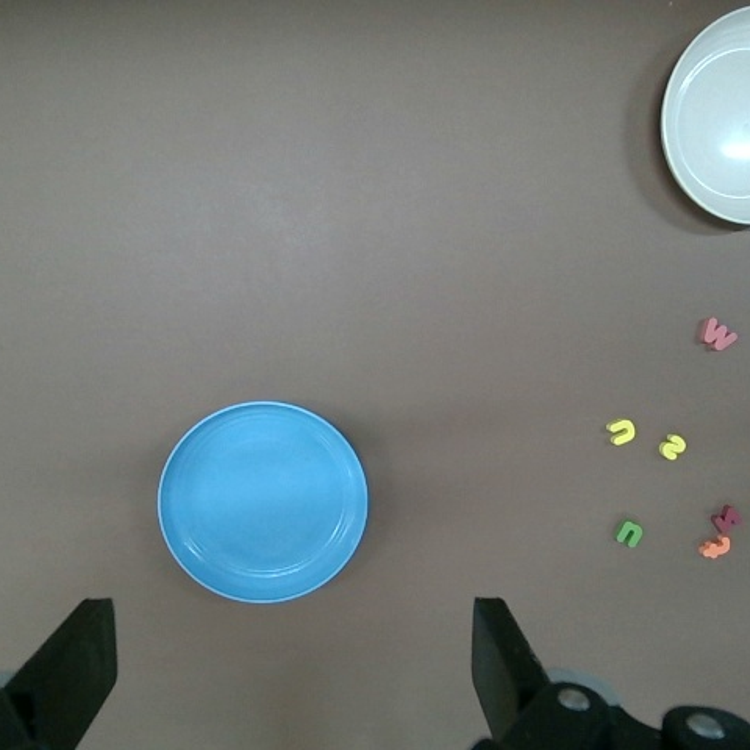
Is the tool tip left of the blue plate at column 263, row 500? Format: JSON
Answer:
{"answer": false}
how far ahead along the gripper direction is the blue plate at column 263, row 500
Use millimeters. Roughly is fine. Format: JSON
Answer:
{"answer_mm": 421}
